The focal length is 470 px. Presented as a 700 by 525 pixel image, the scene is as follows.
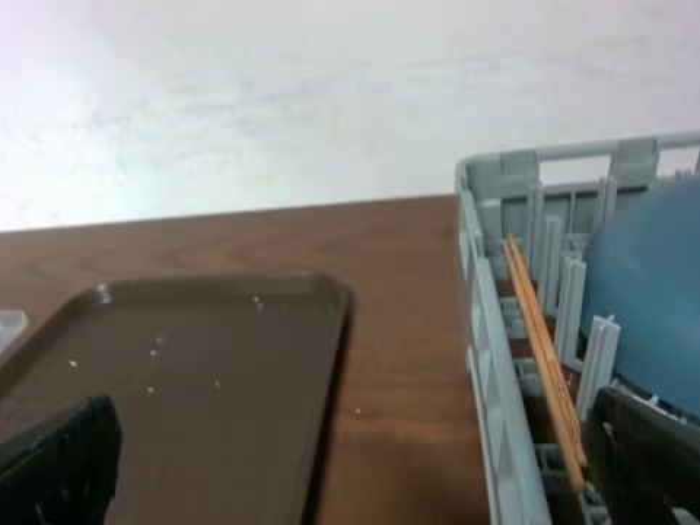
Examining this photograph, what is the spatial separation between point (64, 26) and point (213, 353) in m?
0.424

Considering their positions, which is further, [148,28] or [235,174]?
[235,174]

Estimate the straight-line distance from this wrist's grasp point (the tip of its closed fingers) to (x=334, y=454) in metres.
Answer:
0.229

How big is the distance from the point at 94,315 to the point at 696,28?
2.136ft

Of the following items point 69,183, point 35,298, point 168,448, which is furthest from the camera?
point 69,183

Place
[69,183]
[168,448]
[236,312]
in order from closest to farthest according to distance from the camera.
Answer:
[168,448], [236,312], [69,183]

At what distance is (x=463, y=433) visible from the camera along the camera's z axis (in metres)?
0.304

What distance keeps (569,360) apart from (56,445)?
1.031ft

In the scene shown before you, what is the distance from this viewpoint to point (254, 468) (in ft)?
0.991

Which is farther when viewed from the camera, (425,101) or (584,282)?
(425,101)

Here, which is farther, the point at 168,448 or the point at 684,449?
the point at 168,448

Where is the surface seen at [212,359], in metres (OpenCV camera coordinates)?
(-0.115, 0.081, 0.394)

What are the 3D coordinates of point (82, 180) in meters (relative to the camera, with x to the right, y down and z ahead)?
(-0.368, -0.113, 0.642)

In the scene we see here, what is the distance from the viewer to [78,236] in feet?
2.128

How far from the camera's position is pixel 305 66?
0.517 m

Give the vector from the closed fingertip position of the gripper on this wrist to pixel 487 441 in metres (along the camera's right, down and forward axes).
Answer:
(0.073, 0.058, 0.151)

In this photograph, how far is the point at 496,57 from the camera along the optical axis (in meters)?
0.486

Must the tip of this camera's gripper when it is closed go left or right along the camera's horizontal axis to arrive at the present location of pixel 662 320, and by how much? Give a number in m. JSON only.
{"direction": "right", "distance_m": 0.163}

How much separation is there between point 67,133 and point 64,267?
17.6 cm

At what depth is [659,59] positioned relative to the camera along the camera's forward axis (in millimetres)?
467

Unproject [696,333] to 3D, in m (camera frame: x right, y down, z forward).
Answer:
(0.169, 0.035, 0.231)

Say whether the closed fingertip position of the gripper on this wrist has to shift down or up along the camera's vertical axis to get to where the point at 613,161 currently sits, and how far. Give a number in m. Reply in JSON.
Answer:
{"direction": "up", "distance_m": 0.120}

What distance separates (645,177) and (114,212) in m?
0.642

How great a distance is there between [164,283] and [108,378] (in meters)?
0.124

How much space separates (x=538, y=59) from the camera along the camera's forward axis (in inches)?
18.97

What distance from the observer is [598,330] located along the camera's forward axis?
23.8cm

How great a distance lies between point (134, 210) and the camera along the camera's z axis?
659 millimetres
